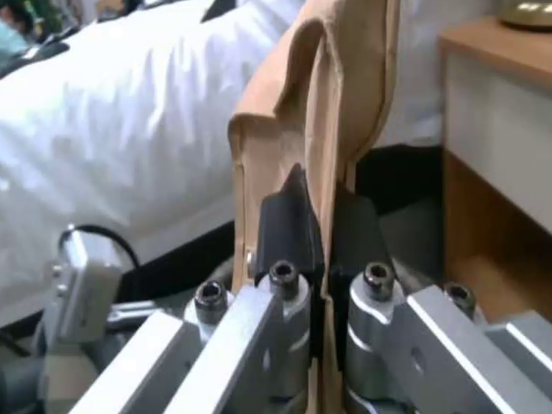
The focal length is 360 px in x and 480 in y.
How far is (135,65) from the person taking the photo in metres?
0.56

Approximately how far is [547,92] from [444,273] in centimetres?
46.2

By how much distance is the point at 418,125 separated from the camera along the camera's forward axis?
62.1cm

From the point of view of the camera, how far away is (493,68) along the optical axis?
0.47m

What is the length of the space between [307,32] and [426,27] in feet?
1.72

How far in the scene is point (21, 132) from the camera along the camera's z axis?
58.5 cm

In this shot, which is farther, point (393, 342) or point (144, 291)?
point (144, 291)

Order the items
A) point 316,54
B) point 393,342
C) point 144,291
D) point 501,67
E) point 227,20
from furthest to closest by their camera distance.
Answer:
point 144,291, point 227,20, point 501,67, point 316,54, point 393,342

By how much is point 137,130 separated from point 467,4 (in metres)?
0.55

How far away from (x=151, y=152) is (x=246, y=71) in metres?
0.18

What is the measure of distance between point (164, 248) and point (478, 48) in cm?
54.7

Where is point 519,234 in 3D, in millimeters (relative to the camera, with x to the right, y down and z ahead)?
(491, 42, 714)

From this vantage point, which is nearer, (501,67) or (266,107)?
(266,107)

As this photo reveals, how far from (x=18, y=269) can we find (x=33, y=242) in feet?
0.24

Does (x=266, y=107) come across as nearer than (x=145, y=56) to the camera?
Yes

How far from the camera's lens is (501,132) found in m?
0.49

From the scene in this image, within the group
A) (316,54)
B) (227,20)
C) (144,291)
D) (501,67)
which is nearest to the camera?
(316,54)

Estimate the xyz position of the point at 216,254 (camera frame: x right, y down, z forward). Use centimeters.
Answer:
(-11.3, 6.6, 67.6)

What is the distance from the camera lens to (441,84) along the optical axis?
59.6 centimetres

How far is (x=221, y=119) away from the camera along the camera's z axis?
0.56 meters

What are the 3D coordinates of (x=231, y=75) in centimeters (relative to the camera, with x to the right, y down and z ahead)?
(-6.9, -15.2, 54.5)

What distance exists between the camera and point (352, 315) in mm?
93

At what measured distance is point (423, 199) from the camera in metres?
0.71
